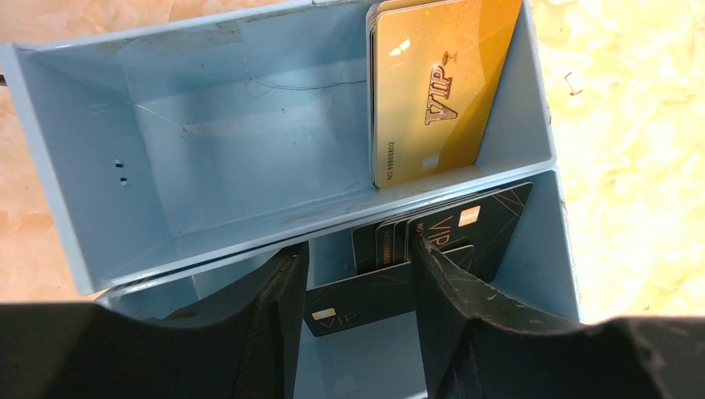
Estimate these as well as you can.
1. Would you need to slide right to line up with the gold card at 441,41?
yes
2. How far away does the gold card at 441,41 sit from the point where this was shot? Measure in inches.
5.2
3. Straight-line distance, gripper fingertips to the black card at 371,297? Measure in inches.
1.5
